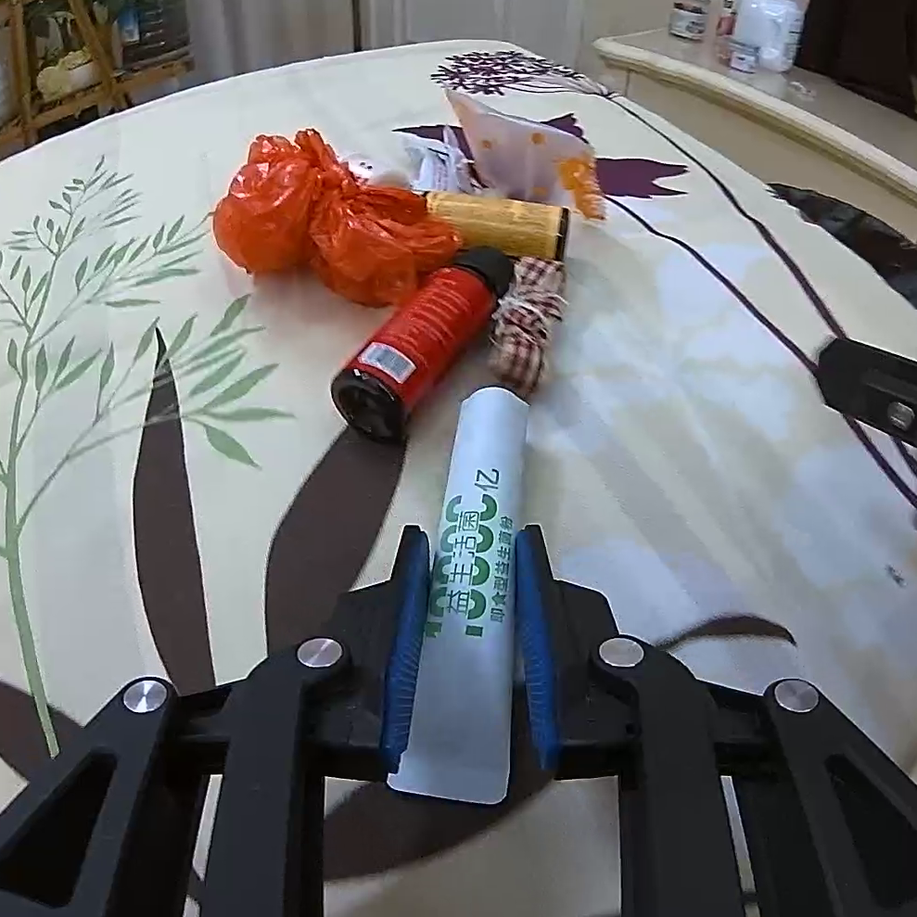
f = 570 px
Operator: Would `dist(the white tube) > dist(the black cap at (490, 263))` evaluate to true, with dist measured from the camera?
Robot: no
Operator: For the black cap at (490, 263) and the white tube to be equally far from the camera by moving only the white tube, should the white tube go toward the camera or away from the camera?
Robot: away from the camera
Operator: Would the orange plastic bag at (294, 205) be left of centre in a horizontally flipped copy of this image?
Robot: no
